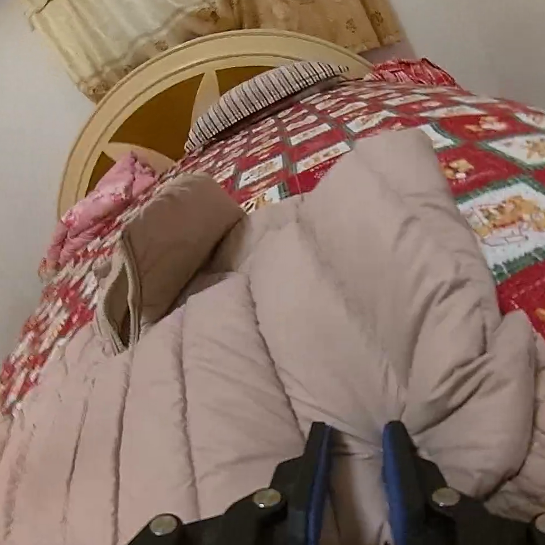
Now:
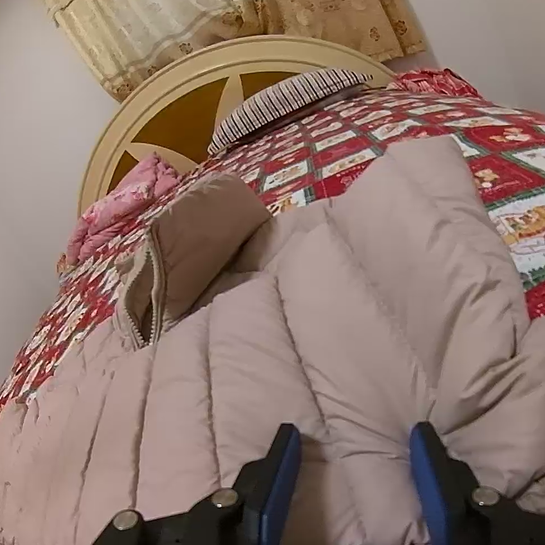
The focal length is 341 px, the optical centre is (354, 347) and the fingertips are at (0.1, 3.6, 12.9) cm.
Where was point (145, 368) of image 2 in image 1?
[123, 373]
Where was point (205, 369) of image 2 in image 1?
[179, 372]
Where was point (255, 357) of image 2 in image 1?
[228, 360]
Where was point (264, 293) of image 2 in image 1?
[237, 295]
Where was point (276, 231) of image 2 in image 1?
[249, 229]
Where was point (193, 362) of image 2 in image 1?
[168, 365]
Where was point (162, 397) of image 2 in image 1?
[139, 401]
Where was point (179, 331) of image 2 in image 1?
[155, 334]
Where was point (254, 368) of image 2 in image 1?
[227, 370]
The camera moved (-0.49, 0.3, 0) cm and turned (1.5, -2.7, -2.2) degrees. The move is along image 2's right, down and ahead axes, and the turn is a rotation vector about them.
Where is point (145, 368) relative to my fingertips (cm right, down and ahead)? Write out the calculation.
Match in image 1: (123, 373)
Lens distortion: too large to triangulate
Estimated depth: about 16.7 cm
Right of the camera: about -11.9 cm
Down from the camera: about 1.2 cm
Offset = (right, down, depth) - fingertips = (-11.9, 1.2, 16.7) - (0.1, 3.6, 12.9) = (-12.0, -2.4, 3.8) cm
Between the fingers? no
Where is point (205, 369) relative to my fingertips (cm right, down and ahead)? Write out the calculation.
Match in image 1: (179, 372)
Lens distortion: too large to triangulate
Estimated depth: about 14.6 cm
Right of the camera: about -6.9 cm
Down from the camera: about 1.0 cm
Offset = (right, down, depth) - fingertips = (-6.9, 1.0, 14.6) - (0.1, 3.6, 12.9) = (-7.0, -2.6, 1.7) cm
Between the fingers? no
